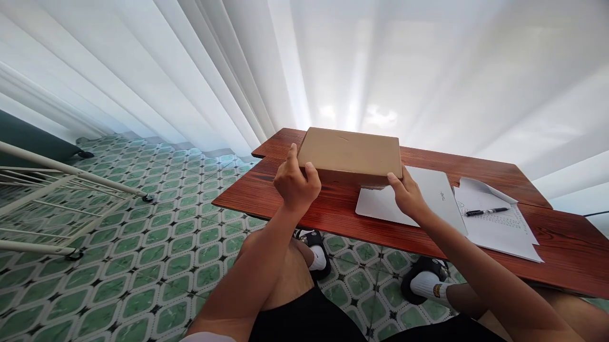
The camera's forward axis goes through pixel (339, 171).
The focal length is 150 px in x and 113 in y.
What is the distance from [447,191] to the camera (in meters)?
0.441

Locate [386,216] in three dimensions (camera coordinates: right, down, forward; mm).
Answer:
(113, 146, 364)

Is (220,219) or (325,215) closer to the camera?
(325,215)

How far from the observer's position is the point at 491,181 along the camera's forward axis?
52.0 centimetres

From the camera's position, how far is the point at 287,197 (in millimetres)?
274

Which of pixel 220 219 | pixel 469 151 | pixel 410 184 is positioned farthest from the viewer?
pixel 220 219

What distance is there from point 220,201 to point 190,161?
1152mm

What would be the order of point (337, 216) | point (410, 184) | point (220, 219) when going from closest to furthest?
point (410, 184)
point (337, 216)
point (220, 219)

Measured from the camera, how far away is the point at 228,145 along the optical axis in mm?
914

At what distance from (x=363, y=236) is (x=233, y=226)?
2.607 ft

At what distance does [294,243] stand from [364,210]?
0.709ft

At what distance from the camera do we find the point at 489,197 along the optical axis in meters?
0.459

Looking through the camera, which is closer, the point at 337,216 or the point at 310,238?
the point at 337,216

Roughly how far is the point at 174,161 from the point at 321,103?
1.345 metres

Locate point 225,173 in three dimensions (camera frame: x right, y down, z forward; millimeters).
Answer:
(-822, 19, 1084)

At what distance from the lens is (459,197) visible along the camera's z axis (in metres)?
0.451

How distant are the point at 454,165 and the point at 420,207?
466 millimetres

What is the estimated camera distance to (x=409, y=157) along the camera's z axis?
58.6cm

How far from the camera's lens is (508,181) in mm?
524

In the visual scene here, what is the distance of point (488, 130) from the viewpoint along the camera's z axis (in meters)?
0.562

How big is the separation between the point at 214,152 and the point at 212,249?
769 millimetres

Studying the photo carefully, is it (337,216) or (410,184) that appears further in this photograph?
(337,216)

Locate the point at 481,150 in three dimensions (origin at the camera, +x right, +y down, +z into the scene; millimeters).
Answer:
(583, -114, 616)
